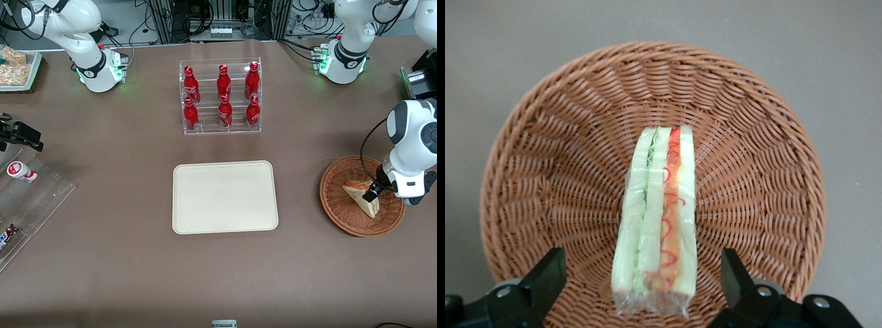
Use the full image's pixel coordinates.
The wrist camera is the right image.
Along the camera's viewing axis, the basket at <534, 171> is 249 mm out.
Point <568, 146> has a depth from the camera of 261 mm.
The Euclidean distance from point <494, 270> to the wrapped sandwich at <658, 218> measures 161 mm.
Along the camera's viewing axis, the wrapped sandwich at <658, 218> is 171 mm out.
